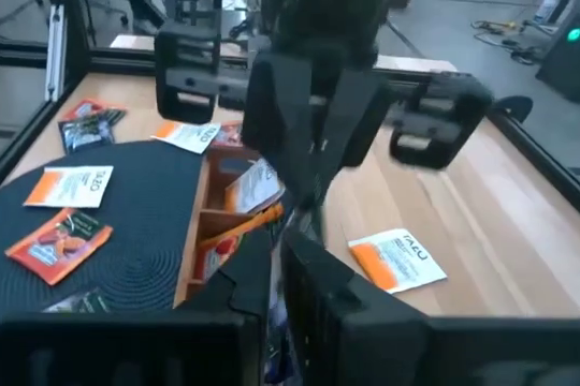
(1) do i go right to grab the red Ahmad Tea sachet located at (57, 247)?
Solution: No
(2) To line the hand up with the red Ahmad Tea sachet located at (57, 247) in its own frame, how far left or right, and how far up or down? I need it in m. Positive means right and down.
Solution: (-0.191, 0.113)
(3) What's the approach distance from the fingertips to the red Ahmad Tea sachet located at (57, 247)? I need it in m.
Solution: 0.198
